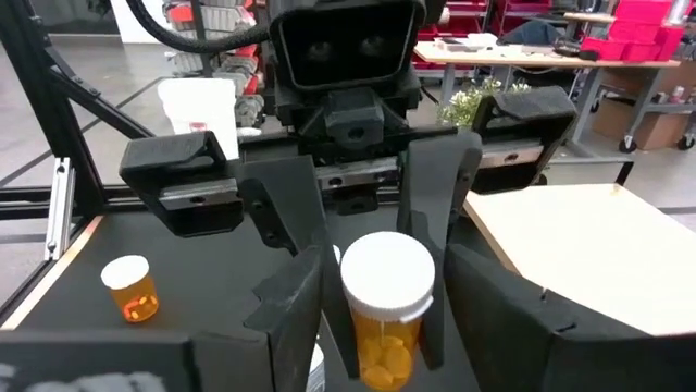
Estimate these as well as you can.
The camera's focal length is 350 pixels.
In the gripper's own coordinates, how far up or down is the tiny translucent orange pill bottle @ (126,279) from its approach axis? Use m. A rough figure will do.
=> down: 0.16 m
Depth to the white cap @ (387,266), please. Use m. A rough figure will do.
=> ~0.10 m
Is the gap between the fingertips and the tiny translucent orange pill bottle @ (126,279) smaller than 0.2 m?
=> no
